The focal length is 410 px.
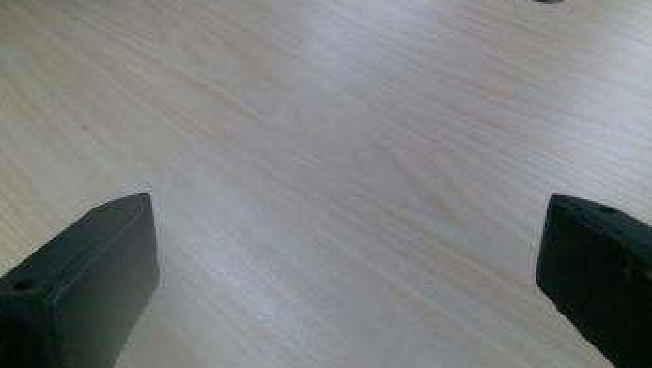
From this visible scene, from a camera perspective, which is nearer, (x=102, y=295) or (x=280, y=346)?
(x=102, y=295)

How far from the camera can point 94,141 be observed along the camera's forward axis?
0.236m

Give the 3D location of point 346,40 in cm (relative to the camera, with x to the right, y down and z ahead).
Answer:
(1.5, -10.9, 31.0)

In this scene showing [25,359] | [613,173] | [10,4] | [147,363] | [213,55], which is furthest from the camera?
[10,4]

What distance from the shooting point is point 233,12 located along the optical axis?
12.89 inches

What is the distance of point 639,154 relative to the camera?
9.83 inches

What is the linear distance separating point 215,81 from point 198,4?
104 millimetres

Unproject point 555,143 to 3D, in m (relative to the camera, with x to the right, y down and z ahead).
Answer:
(0.139, -0.025, 0.252)

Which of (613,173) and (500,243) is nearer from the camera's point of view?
(500,243)

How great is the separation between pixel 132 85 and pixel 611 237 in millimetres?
275

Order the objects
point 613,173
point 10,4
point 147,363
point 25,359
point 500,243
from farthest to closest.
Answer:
point 10,4
point 613,173
point 500,243
point 147,363
point 25,359

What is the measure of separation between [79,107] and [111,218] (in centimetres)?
21.8

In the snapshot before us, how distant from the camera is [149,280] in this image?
0.085 m

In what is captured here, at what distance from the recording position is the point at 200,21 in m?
0.318

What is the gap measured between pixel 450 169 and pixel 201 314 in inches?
6.01

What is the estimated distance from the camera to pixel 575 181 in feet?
0.771

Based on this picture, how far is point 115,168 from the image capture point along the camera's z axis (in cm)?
22.4

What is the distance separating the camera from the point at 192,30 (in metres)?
0.309

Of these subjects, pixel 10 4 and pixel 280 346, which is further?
pixel 10 4

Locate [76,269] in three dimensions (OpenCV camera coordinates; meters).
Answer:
(-0.039, 0.013, 0.062)

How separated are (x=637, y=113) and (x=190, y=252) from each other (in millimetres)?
291

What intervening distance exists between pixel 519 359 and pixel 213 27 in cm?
29.4

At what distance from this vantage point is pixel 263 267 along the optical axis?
19.2 centimetres
